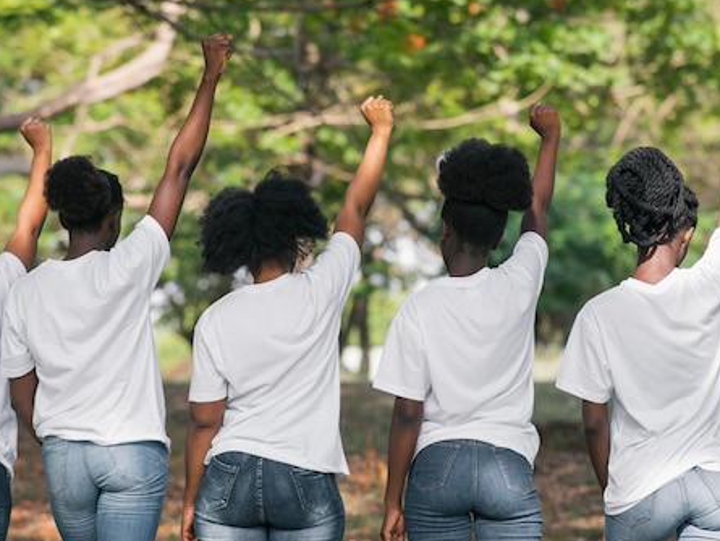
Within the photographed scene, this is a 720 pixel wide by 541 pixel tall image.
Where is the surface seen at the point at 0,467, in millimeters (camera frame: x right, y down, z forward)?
(-1131, 619, 8686)

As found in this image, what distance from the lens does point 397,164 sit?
3833 cm

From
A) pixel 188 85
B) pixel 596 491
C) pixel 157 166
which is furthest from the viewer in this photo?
pixel 157 166

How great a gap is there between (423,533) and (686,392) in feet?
3.01

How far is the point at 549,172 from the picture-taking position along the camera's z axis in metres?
9.59

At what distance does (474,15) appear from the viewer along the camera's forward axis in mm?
27725

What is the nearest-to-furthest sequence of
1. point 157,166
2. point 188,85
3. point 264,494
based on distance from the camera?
1. point 264,494
2. point 188,85
3. point 157,166

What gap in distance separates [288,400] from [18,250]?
1.58 m

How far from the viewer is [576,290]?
41.3 metres

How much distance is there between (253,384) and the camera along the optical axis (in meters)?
8.21

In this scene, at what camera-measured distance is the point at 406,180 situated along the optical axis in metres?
44.7

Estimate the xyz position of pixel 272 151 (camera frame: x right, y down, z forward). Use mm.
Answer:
(-1141, -1553, 36098)

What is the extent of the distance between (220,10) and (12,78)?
2570cm

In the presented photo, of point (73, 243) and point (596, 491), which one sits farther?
point (596, 491)

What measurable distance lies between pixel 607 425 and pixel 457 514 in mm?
527

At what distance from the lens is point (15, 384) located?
8782 mm

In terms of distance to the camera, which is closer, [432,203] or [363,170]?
[363,170]

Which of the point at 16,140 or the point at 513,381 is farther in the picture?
the point at 16,140

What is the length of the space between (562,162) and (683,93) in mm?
5023

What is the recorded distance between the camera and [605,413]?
8.27 metres

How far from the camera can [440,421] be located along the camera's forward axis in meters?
8.41

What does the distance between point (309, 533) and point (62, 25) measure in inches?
1342

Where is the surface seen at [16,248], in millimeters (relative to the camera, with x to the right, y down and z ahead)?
(-1163, -74, 9363)
